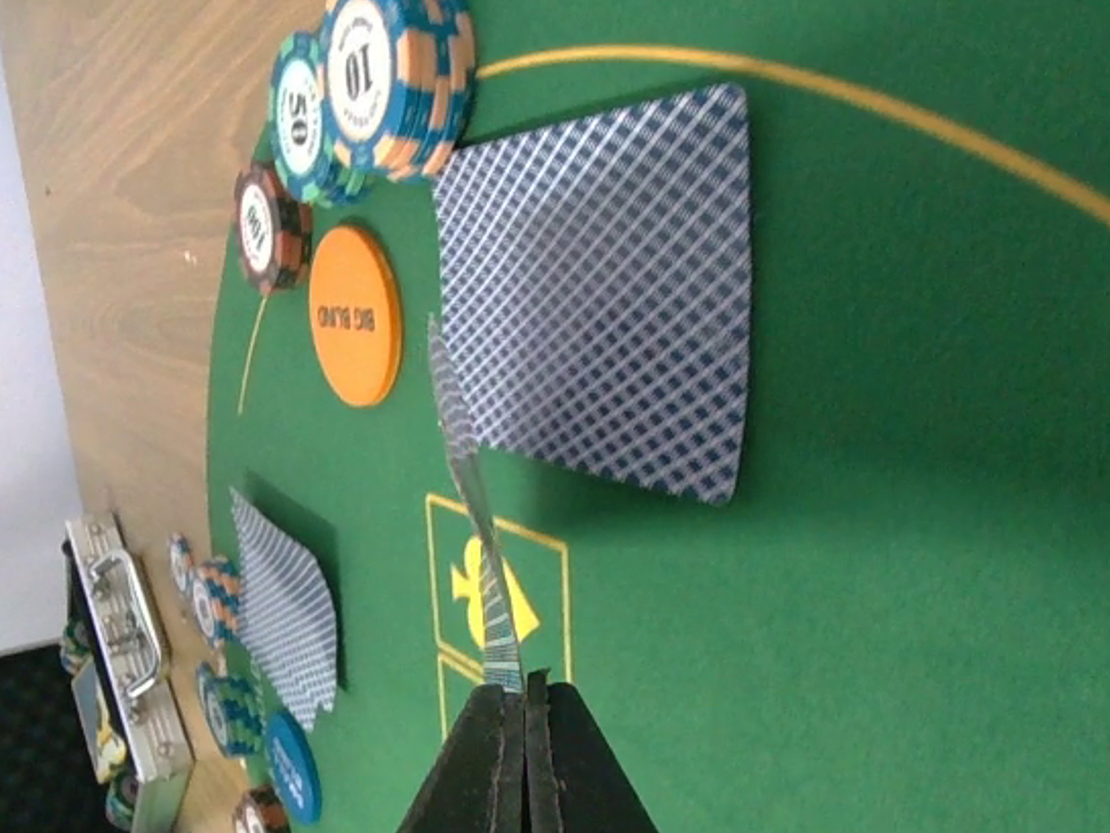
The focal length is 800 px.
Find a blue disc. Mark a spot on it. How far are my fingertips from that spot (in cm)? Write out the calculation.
Where the fingertips would meet: pixel (526, 727), depth ≈ 9.6 cm
Blue disc: pixel (296, 776), depth ≈ 32.7 cm
Forward = object depth - fingertip depth = 32.7 - 9.6 = 23.1 cm
Right of the fingertips ≈ -9.4 cm
Down from the fingertips ≈ 10.1 cm
Distance = √(forward² + right² + down²) = √(23.1² + (-9.4)² + 10.1²) = 26.9 cm
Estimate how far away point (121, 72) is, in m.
0.38
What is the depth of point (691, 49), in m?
0.12
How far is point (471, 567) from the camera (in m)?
0.20
